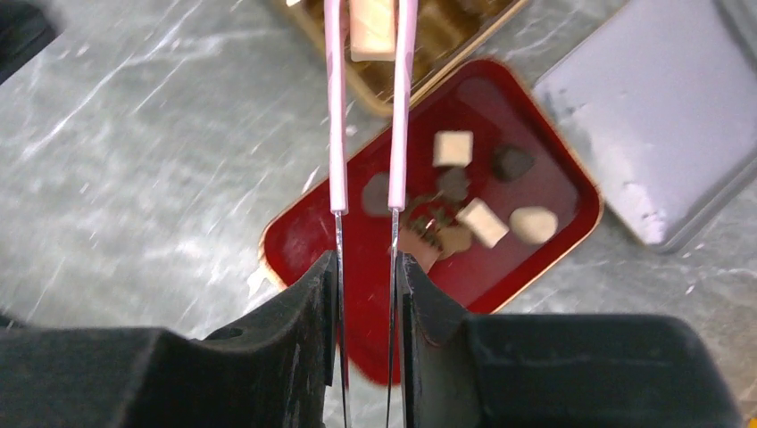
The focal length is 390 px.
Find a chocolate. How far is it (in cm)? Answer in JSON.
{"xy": [513, 160], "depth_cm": 29.8}
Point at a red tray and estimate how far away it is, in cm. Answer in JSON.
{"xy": [479, 102], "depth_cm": 30.9}
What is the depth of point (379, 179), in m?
0.291
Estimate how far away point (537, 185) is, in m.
0.321
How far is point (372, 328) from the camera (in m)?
0.322
